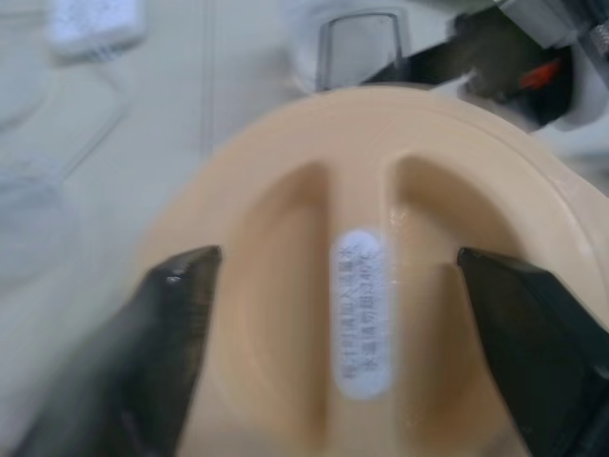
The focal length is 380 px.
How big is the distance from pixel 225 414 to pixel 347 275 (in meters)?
0.04

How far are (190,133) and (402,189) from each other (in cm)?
26.7

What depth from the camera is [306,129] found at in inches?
4.42

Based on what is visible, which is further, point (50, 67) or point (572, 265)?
point (50, 67)

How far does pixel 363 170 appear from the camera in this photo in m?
0.10

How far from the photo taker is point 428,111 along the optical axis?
0.364 feet

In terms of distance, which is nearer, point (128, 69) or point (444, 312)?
point (444, 312)

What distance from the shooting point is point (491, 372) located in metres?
0.08

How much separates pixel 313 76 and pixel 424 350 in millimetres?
285

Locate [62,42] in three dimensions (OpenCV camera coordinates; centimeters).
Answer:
(-24.7, -19.4, 37.7)

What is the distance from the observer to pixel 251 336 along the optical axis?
10.5 centimetres

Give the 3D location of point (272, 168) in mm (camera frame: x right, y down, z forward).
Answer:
(-9, -19, 110)

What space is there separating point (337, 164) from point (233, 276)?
4.4cm

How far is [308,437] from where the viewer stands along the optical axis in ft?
0.29

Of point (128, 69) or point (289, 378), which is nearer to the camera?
point (289, 378)

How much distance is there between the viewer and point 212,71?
34.4cm

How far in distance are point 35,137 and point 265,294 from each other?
1.187ft

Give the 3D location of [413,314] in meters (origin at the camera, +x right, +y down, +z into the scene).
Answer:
(0.028, 0.022, 0.098)

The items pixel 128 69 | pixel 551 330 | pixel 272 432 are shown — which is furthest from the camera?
pixel 128 69

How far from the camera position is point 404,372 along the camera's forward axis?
91 mm

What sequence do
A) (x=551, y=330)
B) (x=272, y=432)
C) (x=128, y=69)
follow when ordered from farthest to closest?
(x=128, y=69) → (x=272, y=432) → (x=551, y=330)

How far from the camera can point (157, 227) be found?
0.11m

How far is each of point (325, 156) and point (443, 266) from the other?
45mm
